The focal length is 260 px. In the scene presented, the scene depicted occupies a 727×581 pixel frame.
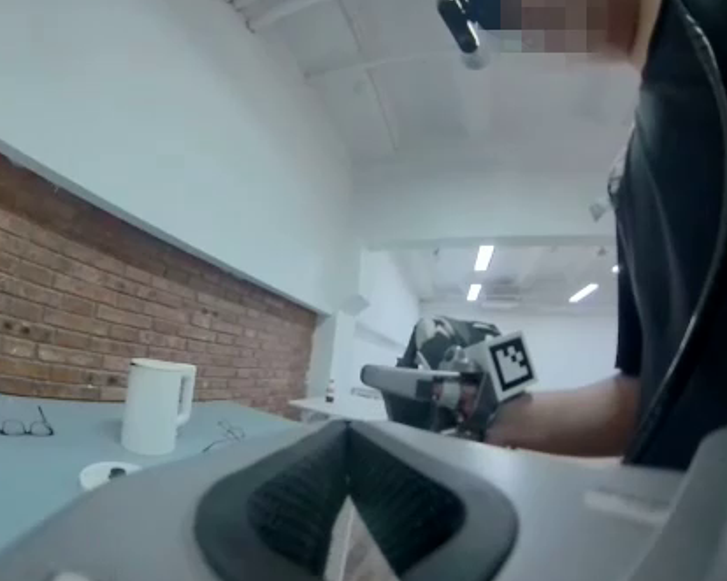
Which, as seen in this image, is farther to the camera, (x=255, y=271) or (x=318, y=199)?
(x=318, y=199)

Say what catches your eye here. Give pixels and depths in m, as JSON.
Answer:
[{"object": "kettle", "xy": [160, 406], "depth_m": 0.503}]

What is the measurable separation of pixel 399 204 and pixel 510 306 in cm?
433.4

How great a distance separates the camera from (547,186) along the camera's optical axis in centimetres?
211.6

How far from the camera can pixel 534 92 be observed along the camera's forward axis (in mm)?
1751

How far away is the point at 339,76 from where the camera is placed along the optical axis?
176.1 cm

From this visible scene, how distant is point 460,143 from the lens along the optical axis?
8.020ft

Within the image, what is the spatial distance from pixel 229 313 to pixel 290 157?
3.556 feet

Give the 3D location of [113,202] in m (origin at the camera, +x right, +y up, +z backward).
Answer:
(-0.795, 0.290, -0.609)

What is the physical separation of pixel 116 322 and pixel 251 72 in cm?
147.5

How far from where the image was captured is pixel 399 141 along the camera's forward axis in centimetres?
247.6

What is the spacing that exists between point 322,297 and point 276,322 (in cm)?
46.4

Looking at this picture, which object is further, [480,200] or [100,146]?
[480,200]

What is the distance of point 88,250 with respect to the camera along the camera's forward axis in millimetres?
623

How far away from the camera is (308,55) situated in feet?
5.122

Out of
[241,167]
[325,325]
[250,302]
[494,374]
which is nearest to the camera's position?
[494,374]

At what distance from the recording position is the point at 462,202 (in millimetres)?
2284

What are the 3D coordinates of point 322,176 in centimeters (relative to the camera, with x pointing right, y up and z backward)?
(-32.1, 93.3, -203.5)
